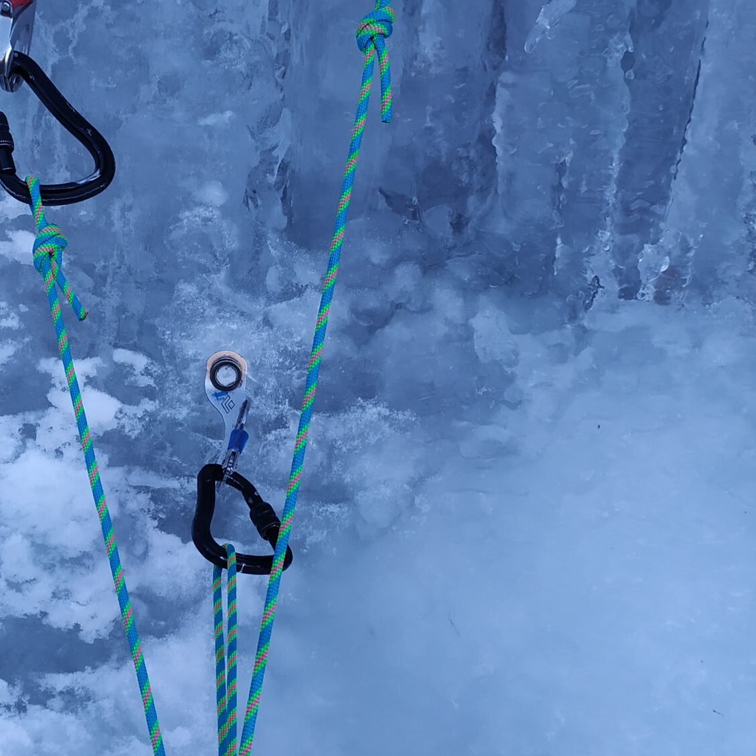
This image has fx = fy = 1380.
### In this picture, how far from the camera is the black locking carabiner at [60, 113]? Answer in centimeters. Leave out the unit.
91.7

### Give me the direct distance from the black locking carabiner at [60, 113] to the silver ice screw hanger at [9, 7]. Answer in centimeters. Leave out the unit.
7.8

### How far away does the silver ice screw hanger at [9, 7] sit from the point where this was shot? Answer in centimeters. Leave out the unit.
91.6

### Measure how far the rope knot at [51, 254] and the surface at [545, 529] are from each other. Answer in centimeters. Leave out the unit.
57.2

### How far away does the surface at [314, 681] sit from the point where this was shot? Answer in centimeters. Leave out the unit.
124.7

